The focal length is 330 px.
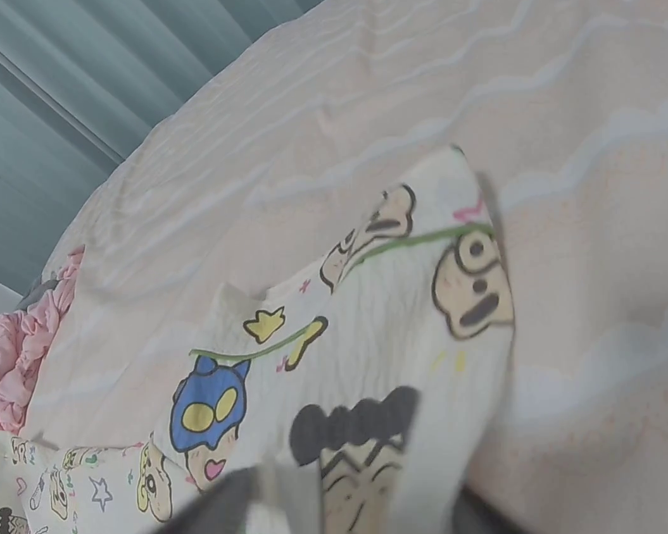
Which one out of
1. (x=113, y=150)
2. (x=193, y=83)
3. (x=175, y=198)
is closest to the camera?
(x=175, y=198)

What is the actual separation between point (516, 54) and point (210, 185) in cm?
27.7

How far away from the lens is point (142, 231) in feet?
1.20

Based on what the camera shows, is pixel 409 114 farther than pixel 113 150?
No

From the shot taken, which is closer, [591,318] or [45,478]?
[591,318]

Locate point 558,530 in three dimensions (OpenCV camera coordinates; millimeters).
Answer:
(57, 63, 56)

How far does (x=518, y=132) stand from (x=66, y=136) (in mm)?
1684

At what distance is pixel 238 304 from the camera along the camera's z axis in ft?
0.50

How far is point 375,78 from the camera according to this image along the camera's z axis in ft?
0.77

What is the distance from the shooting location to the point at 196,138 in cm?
48.7

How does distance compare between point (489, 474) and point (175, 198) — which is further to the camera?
point (175, 198)

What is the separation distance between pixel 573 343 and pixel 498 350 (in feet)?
0.07

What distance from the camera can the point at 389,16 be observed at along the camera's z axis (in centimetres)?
32.5

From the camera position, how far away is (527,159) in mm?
123

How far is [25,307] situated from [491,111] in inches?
30.24

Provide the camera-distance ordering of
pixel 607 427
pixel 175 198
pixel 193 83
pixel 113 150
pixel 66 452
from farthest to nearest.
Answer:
pixel 113 150, pixel 193 83, pixel 175 198, pixel 66 452, pixel 607 427

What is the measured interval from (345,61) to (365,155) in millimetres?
186

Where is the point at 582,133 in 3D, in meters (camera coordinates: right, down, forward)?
(0.103, -0.058, 0.114)

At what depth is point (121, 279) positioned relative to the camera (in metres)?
0.32

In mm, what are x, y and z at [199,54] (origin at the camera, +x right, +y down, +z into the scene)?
(-474, -776, 1030)

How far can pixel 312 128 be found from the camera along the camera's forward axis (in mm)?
231

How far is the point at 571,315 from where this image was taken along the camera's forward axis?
8.4 cm

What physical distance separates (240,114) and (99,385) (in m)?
0.36
